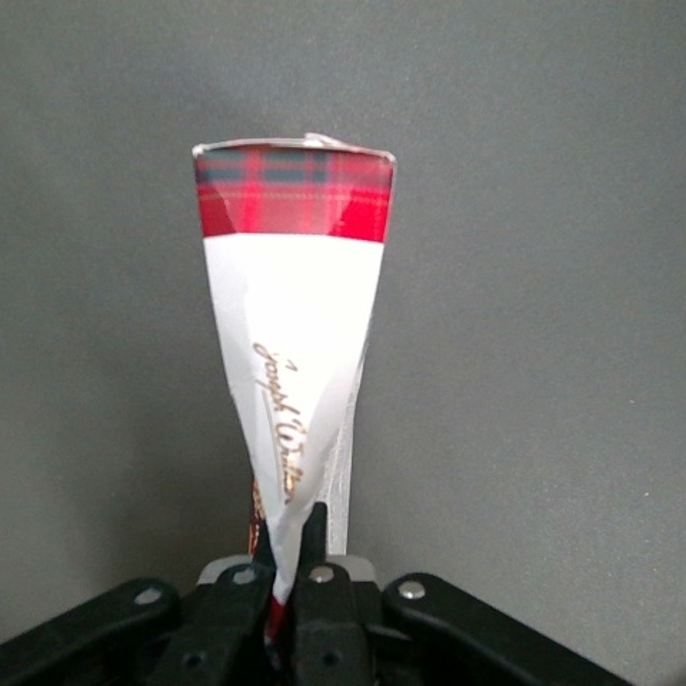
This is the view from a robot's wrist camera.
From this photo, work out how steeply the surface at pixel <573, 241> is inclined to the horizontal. approx. 0 deg
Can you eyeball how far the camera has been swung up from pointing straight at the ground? approx. 7 deg
